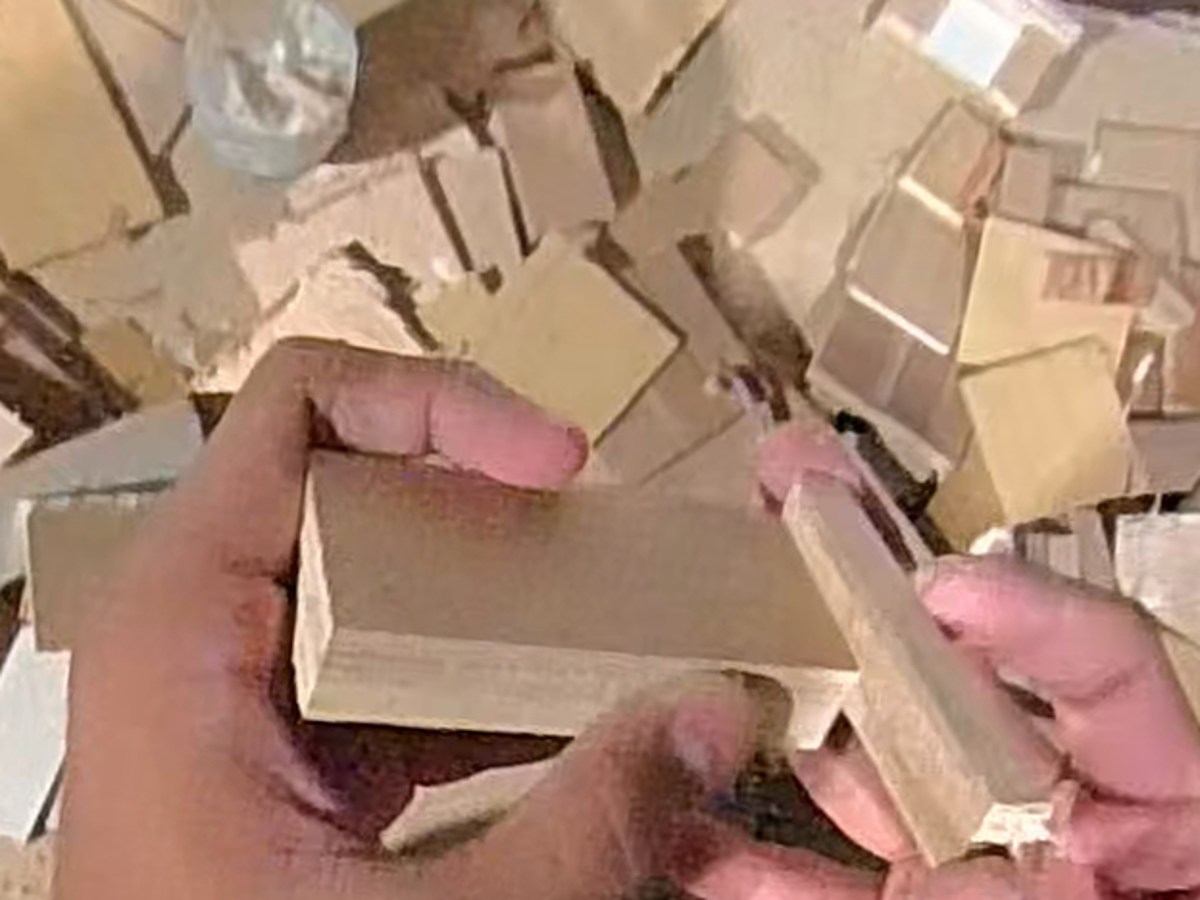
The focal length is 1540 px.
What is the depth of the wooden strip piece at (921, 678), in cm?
23.3
